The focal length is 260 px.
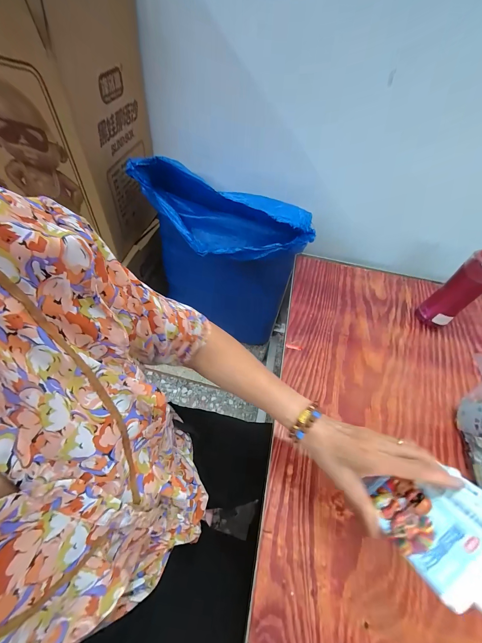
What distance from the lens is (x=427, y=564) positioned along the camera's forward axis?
0.790 ft

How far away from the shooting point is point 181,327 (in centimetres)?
33.6

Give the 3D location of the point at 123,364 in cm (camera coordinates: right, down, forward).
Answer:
(-11.5, 4.2, 24.8)

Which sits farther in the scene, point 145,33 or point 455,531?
point 145,33

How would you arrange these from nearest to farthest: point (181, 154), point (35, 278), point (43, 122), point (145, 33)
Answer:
1. point (35, 278)
2. point (43, 122)
3. point (145, 33)
4. point (181, 154)

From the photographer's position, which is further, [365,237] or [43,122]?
[365,237]

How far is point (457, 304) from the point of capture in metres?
0.56

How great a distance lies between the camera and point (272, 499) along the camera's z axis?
0.39m

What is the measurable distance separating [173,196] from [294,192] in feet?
1.24

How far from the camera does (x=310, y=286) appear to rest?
682mm

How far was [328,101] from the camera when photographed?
0.35 m

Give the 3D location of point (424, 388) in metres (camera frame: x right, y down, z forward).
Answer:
(0.368, 0.136, 0.518)

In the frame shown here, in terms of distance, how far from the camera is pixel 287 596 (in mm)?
323

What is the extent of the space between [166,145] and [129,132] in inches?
14.55

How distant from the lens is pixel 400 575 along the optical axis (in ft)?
1.12

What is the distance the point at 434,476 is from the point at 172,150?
1259 millimetres

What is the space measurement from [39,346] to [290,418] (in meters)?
0.28

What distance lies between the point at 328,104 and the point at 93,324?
0.42 meters

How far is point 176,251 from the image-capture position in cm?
99.7

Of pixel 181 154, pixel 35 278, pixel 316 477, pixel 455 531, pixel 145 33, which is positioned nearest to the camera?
pixel 35 278

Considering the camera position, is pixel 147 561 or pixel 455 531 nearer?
pixel 455 531

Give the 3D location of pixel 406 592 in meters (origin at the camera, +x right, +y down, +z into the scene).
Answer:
(0.218, 0.357, 0.332)

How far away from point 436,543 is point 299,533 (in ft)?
0.58
